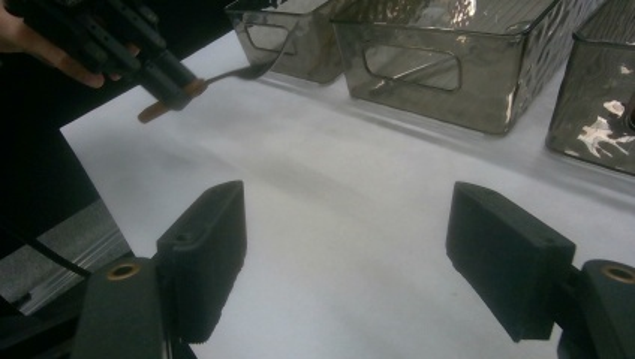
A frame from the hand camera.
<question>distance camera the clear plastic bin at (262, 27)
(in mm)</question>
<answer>~356 mm</answer>
